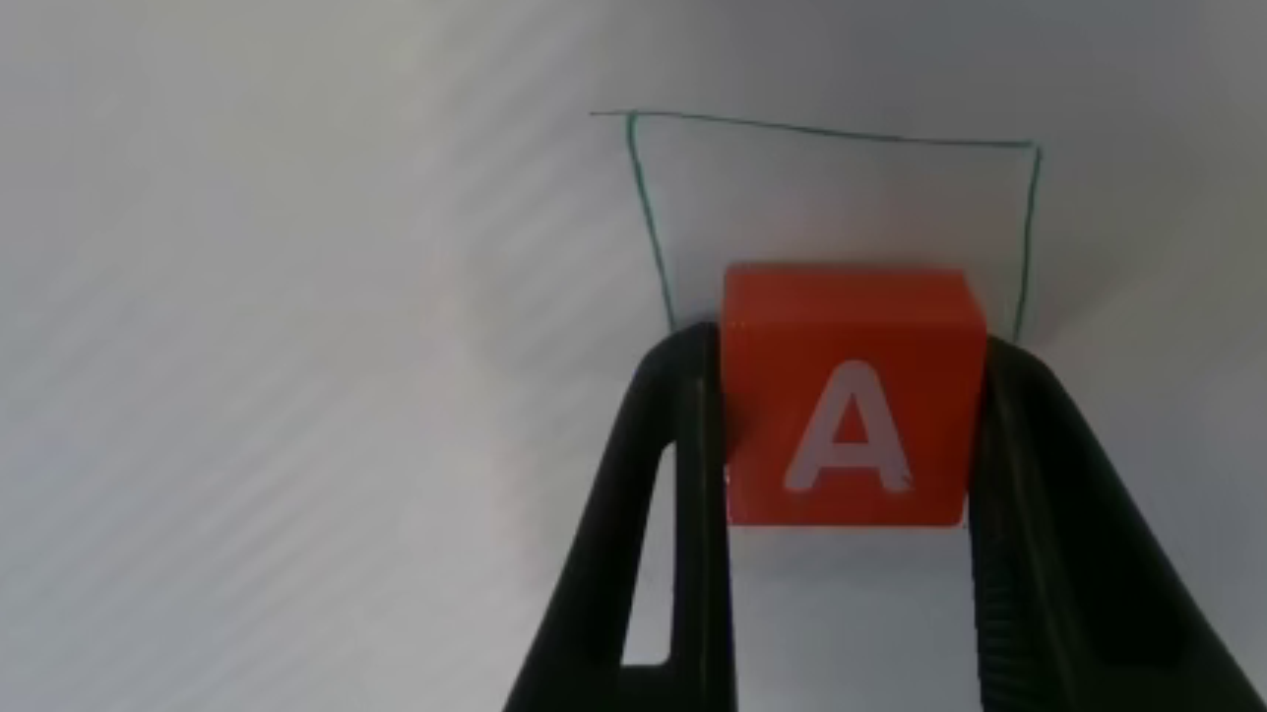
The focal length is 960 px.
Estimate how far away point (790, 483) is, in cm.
11.4
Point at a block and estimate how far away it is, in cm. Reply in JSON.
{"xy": [849, 341], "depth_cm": 10.5}
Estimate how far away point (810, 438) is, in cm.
11.1
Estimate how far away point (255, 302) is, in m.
0.121
